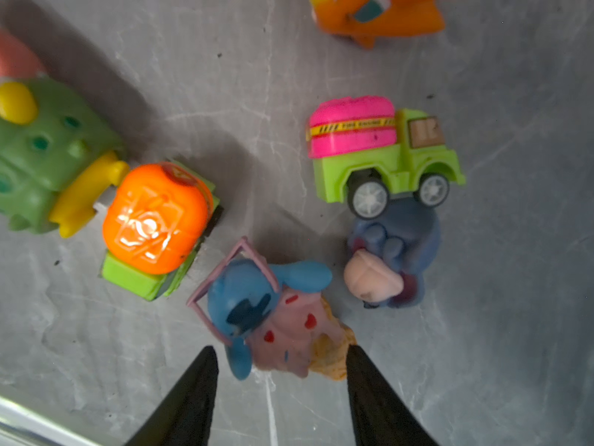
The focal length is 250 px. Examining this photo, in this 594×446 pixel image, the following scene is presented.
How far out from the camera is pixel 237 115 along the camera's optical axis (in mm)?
97

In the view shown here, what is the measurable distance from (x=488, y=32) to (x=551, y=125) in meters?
0.051

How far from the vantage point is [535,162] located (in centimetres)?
12.3

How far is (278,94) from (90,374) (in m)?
0.152

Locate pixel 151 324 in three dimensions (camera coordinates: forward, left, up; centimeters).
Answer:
(11.6, 7.0, -4.5)

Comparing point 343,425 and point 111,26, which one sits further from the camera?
point 343,425

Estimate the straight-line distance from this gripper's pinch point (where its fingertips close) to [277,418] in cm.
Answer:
7.4

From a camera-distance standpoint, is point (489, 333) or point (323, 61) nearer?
point (323, 61)

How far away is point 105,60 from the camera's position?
0.085 meters

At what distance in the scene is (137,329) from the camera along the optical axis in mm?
116

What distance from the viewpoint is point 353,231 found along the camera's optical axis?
0.109m

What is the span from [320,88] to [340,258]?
7.0 centimetres

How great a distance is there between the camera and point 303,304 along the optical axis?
0.092 meters

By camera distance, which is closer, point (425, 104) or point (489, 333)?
point (425, 104)

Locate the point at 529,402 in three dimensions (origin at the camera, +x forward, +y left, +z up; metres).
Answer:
(0.171, -0.148, -0.107)

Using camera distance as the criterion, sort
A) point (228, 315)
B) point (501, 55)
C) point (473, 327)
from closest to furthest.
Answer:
point (228, 315)
point (501, 55)
point (473, 327)

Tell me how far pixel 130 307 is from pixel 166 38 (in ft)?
0.350

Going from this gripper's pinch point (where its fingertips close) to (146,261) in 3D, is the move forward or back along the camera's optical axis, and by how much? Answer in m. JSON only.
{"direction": "back", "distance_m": 0.025}

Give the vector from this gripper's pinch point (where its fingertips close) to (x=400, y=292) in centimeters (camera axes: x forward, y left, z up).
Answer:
(0.5, -4.6, 2.3)

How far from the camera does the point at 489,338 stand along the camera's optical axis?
0.494ft

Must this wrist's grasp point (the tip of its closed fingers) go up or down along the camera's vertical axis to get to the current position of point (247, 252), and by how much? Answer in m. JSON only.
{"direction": "up", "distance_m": 0.039}

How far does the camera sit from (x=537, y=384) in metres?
0.168

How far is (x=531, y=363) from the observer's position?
0.161 m

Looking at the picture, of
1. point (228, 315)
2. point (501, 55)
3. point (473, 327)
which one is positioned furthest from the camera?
point (473, 327)

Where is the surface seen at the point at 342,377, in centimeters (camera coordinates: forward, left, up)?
(11.5, -2.0, -6.5)

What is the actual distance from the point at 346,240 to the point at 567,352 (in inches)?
6.33

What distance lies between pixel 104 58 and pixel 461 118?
14.3cm
